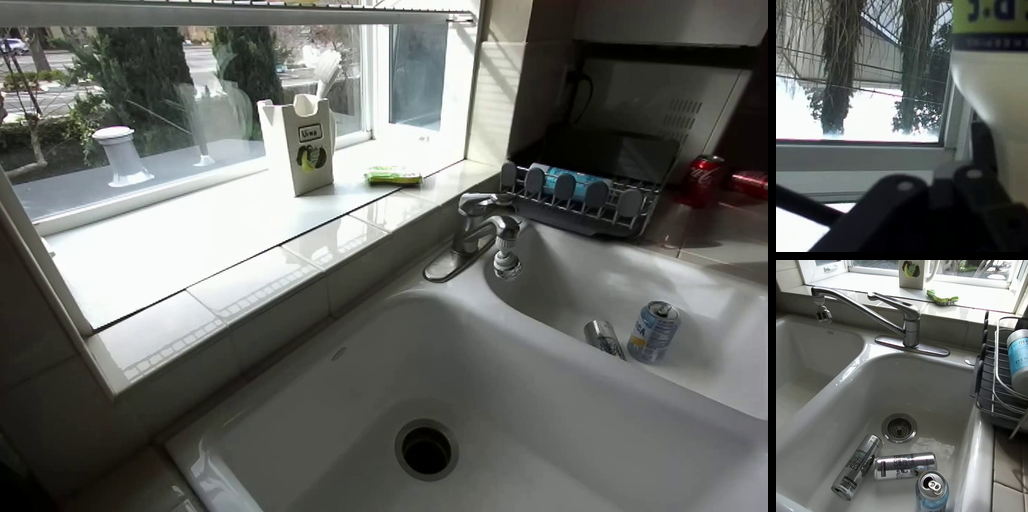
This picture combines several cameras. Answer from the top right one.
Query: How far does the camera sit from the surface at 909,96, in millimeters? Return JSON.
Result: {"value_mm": 579}
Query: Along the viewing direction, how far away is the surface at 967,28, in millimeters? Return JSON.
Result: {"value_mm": 127}
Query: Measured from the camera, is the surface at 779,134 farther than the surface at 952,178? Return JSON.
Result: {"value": true}
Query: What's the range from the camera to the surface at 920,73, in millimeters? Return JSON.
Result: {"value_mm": 576}
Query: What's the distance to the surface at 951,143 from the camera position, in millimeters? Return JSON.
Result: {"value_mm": 591}
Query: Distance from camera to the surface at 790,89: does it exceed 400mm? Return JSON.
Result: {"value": true}
